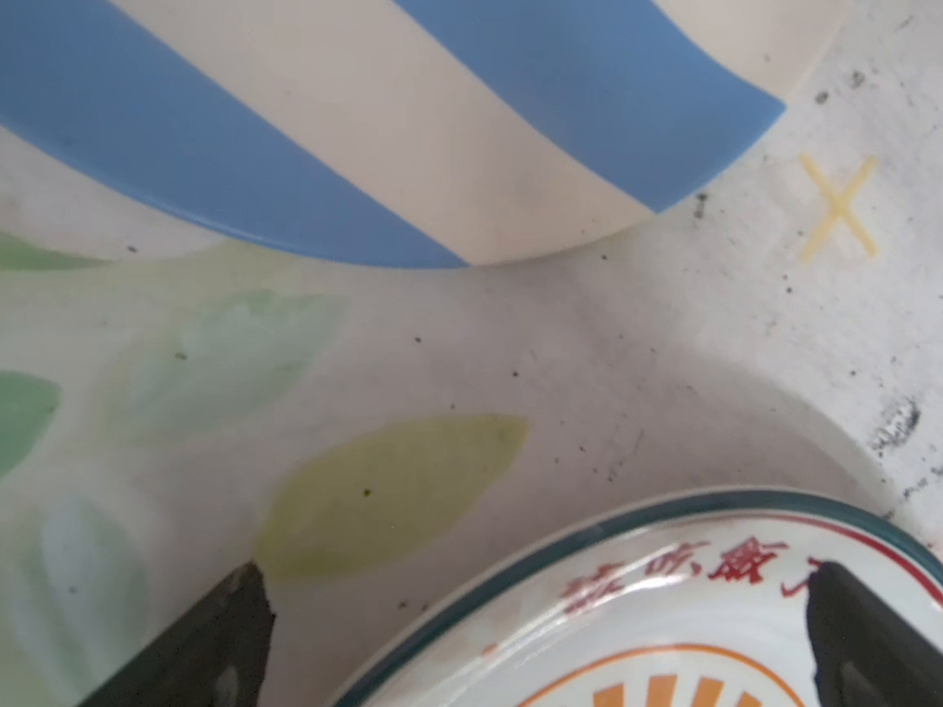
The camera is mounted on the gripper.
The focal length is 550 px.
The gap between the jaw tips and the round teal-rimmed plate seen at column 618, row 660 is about 1.4 inches.
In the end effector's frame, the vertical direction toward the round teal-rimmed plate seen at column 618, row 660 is down.
